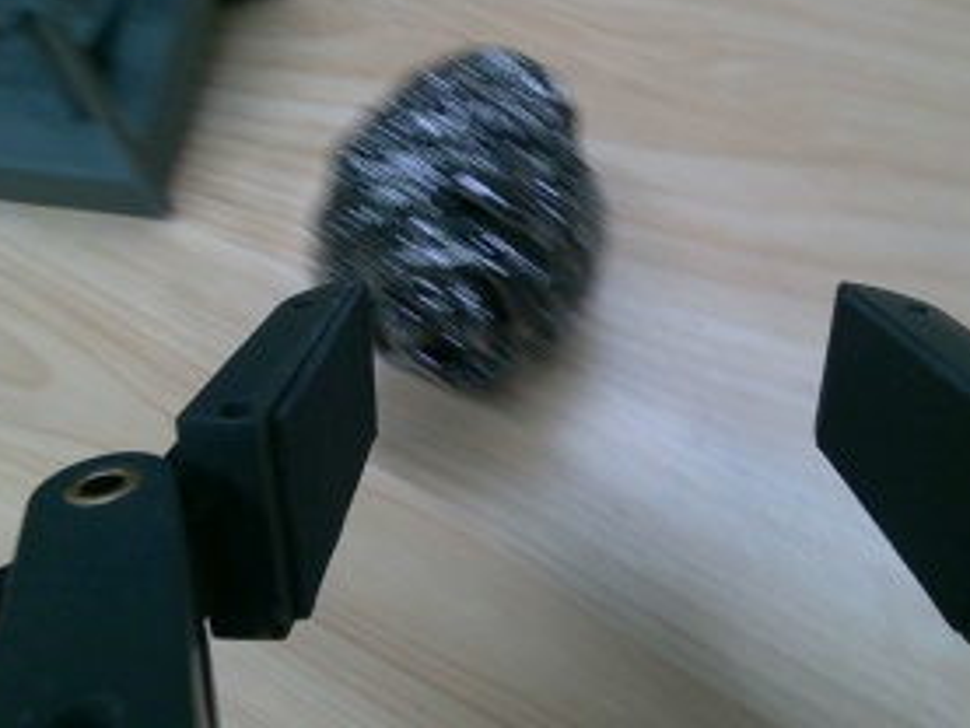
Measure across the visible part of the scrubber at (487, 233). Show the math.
True size ≈ 5.5 cm
Edge pixels: (370, 116), (575, 321)
Apparent size = √((575 − 370)² + (321 − 116)²) = 290 px
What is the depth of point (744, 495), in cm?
14.8
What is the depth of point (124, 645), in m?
0.05
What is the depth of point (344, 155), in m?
0.14
